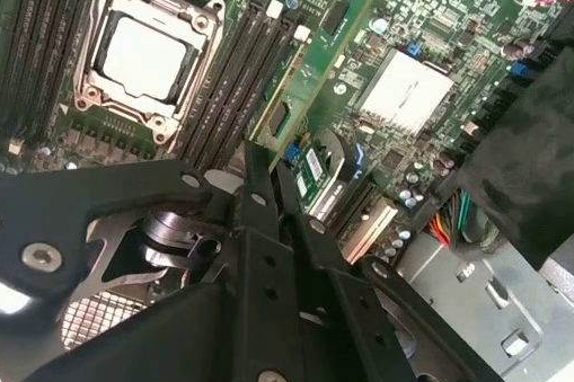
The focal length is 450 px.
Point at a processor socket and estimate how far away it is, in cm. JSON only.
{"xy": [149, 47], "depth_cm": 27.1}
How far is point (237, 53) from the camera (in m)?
0.277
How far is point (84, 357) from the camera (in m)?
0.065
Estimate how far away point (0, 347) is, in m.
0.069
